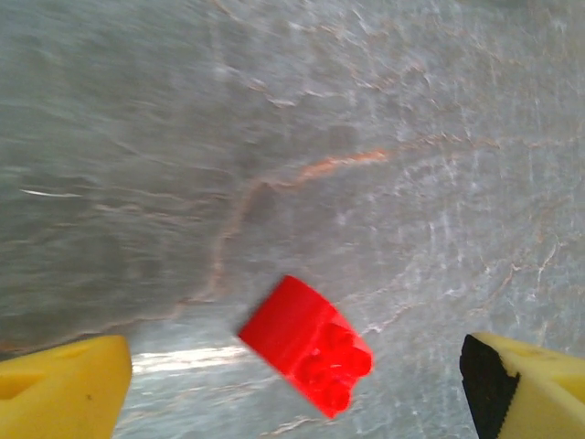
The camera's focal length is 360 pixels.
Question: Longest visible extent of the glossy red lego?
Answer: 4.9 cm

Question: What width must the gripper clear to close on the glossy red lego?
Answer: 3.1 cm

